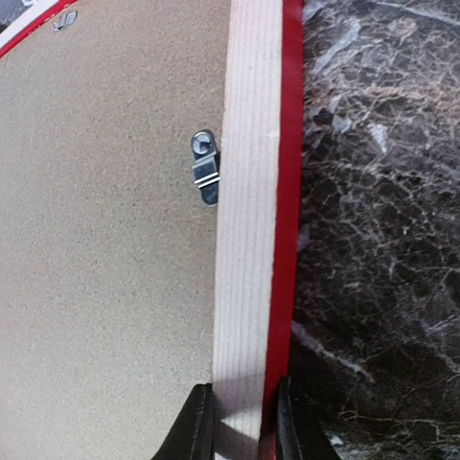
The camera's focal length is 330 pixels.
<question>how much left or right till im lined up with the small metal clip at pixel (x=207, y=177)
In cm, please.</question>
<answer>left: 1.2</answer>
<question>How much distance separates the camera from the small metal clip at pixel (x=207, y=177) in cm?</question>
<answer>10.0</answer>
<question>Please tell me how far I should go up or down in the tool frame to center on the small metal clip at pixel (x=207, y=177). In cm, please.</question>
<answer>up: 5.9</answer>
